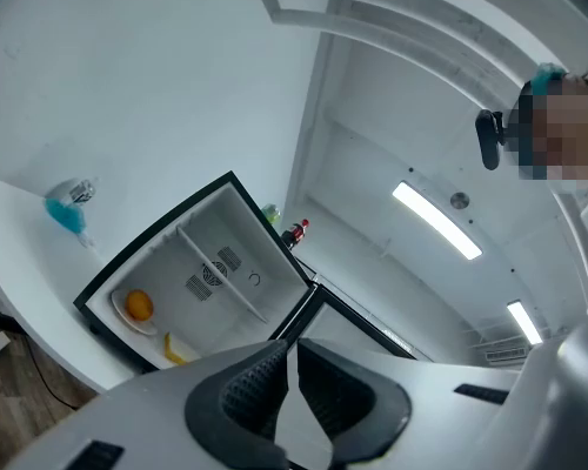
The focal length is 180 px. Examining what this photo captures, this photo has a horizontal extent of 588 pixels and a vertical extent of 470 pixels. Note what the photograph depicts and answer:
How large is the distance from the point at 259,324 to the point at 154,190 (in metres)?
0.780

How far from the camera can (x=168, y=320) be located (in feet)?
1.418

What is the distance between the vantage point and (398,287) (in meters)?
2.616

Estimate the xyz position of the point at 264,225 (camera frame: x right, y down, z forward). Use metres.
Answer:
(-0.076, -0.026, 0.447)

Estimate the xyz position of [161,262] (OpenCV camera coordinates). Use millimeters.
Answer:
(-393, 78, 448)

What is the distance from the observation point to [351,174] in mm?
2377

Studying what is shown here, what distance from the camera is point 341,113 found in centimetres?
183.2

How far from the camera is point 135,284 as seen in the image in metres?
0.386

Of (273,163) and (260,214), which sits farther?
(273,163)

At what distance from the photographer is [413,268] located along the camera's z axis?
265.0 cm

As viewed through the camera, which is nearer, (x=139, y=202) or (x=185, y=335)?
(x=185, y=335)

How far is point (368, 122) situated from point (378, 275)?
2.178 metres

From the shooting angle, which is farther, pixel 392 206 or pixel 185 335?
pixel 392 206

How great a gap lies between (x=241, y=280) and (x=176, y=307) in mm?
233

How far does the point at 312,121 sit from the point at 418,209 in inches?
57.38

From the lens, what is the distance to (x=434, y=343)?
7.350ft

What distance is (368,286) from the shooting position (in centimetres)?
260.0
